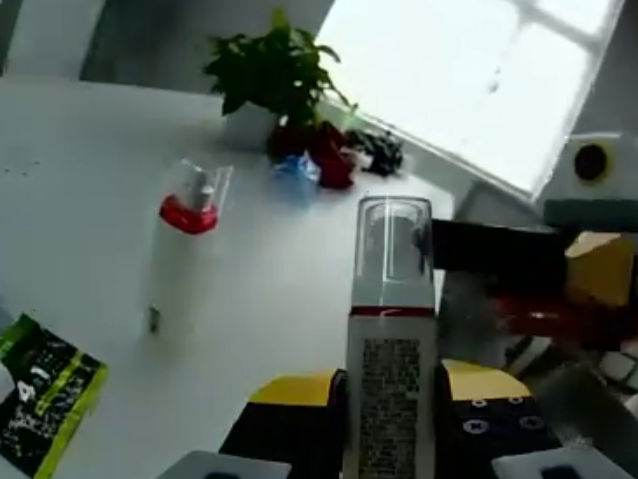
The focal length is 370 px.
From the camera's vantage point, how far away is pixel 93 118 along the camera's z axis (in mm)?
700

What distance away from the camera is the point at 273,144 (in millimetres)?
1021

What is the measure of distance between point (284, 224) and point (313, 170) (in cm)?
23.0

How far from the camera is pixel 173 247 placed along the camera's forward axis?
0.249 m

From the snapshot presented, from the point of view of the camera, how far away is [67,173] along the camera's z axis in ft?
1.504

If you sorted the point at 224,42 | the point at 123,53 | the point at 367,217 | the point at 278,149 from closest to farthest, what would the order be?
the point at 367,217 → the point at 224,42 → the point at 278,149 → the point at 123,53

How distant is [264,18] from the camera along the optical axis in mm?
2160

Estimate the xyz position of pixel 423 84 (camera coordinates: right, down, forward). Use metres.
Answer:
(0.604, -0.915, 1.988)

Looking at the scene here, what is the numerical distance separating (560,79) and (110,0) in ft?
12.124

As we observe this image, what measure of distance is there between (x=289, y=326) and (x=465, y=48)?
2.093 m

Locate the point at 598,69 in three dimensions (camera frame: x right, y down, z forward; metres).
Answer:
(1.630, -1.003, 1.551)

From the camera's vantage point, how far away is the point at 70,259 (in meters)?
0.326

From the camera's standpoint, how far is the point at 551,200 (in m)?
0.205

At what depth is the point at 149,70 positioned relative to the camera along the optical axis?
2522mm

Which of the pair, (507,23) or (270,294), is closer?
(270,294)

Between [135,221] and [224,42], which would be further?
[224,42]

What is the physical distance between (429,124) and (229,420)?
6.861ft

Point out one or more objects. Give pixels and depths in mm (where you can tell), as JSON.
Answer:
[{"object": "potted plant", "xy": [275, 74], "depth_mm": 831}, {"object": "clear pump bottle", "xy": [392, 306]}, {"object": "red collar", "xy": [189, 217], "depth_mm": 246}, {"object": "white table", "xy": [44, 200]}, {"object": "green sachet", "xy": [44, 392]}]
